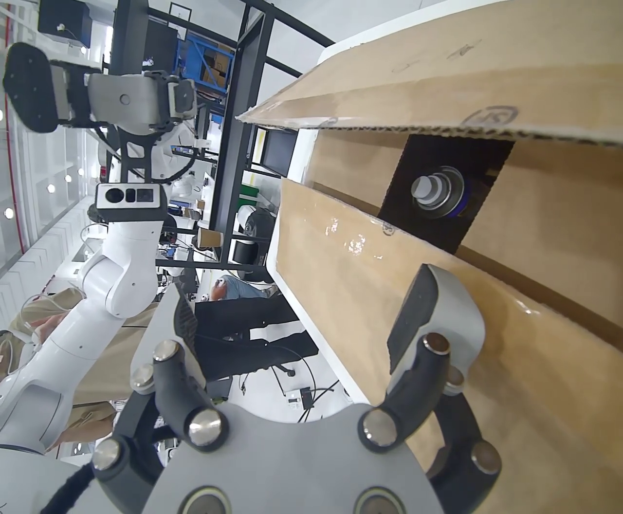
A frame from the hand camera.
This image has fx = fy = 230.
**Need depth of the white-capped blue container near (x=435, y=193) from the camera. A rough figure will do. Tell me briefly.**
It's about 17 centimeters away.

**What's the camera's distance to the surface at (x=230, y=389)? A rough figure will do. Tell me briefly.**
Estimated at 225 centimeters.

**From where the camera stands, is the surface at (x=163, y=310) or the surface at (x=285, y=300) closer? Tell me briefly.**
I'd say the surface at (x=163, y=310).

**Quick check: how far is the white-capped blue container near (x=435, y=193) from the surface at (x=163, y=310)? A rough figure will do. Tell me briefly.**
Roughly 19 centimeters in a straight line.

**Say the depth of the surface at (x=225, y=172). A rough figure will do. Tell me briefly.**
Roughly 92 centimeters.

